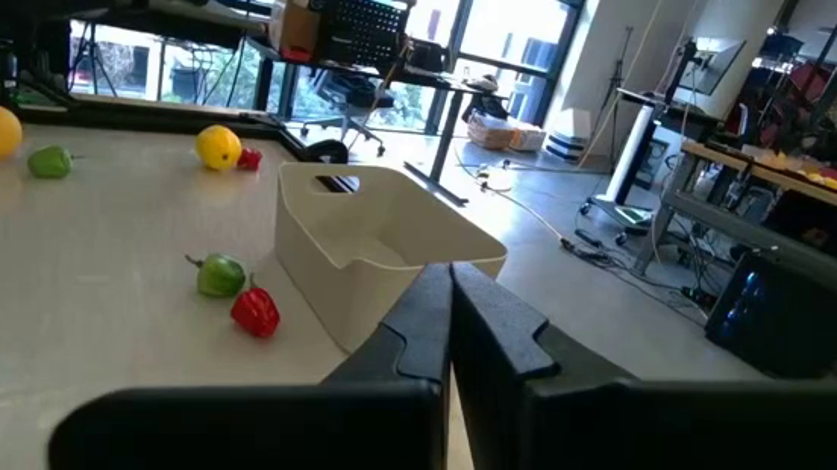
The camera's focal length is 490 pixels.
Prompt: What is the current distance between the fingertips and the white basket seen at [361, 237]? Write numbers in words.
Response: forty-two centimetres

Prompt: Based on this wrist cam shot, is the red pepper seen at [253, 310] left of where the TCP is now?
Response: yes

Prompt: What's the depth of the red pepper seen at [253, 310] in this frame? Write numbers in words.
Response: thirty-four centimetres

